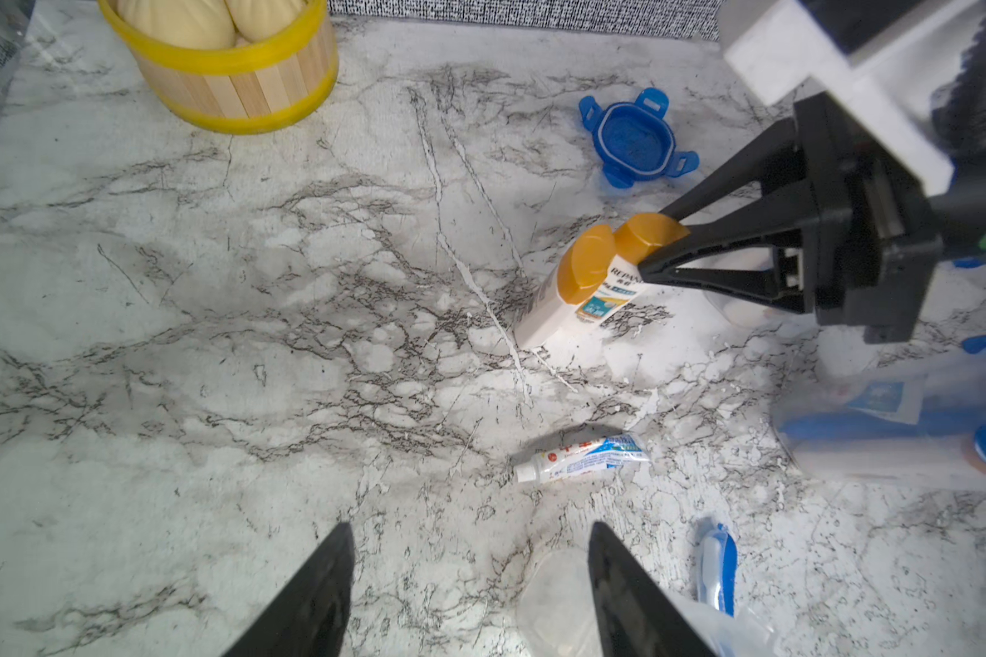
[request] how far ahead along the gripper direction is the toothpaste tube located at (602, 454)
Tell me briefly.
[reply] Around 139 millimetres to go.
[request] In image terms, is the toothpaste tube located at (602, 454) left of the end effector? Answer yes or no.
[reply] No
